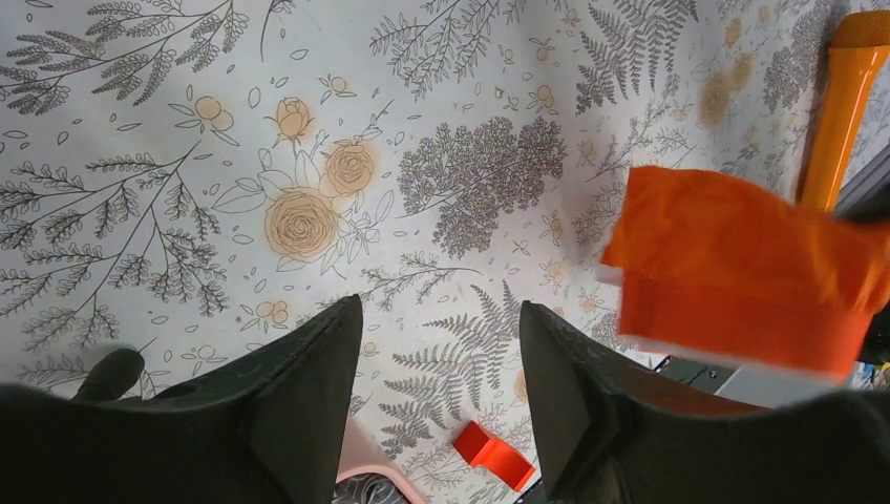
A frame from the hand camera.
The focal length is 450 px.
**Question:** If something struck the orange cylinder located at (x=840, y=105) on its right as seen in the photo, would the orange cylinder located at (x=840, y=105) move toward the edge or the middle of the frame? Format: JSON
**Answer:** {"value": "the middle"}

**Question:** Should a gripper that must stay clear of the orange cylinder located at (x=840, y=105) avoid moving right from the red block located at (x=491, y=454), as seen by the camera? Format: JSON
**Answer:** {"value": "yes"}

